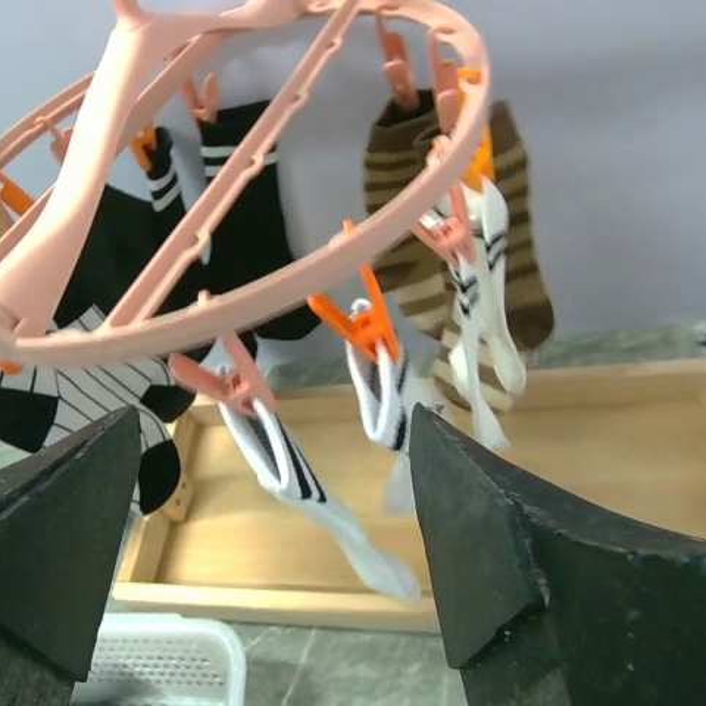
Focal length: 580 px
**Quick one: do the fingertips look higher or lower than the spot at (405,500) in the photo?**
The fingertips are higher in the photo.

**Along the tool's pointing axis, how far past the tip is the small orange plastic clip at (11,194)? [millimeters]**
Still 264 mm.

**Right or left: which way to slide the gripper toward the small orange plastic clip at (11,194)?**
I'm going with left.

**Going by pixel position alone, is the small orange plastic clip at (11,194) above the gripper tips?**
Yes.

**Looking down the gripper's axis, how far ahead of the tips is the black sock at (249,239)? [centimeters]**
About 36.9 cm.

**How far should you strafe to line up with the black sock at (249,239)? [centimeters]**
Looks like 4.1 cm to the left.

